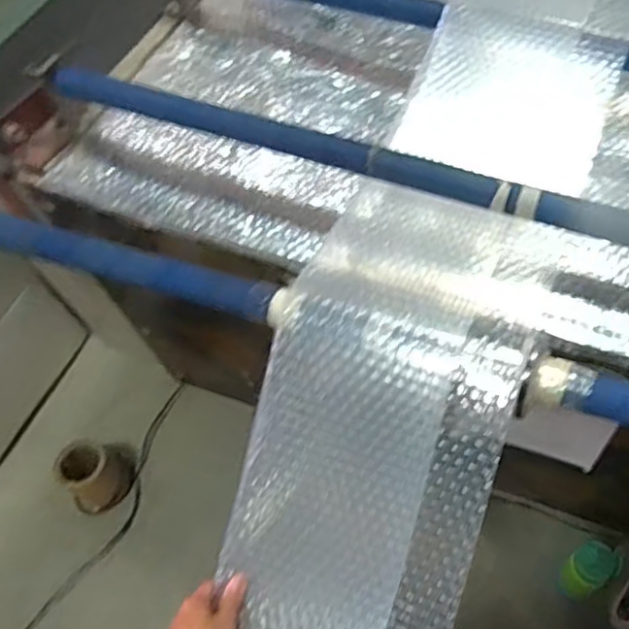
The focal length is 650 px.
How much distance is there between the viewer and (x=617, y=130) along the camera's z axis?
0.776 m

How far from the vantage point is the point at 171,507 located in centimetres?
143.7

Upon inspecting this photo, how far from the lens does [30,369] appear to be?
152.8 cm

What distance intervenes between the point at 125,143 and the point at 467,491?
617 mm

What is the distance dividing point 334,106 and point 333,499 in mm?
533

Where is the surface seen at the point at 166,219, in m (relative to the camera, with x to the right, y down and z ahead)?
(-0.164, -0.111, 0.826)

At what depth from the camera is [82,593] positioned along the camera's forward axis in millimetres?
1391

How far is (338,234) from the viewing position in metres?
0.667

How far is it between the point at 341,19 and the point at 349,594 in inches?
31.34

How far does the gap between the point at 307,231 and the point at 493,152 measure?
9.28 inches

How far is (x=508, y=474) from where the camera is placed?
124.9 cm

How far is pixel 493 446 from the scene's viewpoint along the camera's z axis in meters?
0.536

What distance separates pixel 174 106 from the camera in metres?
0.897

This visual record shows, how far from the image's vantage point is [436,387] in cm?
55.9

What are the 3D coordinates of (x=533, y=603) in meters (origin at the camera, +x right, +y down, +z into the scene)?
(0.429, 0.558, 1.192)

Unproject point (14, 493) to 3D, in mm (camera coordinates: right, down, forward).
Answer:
(-607, 381, 1516)

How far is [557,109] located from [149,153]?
19.95 inches

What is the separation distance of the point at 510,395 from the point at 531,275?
184 mm
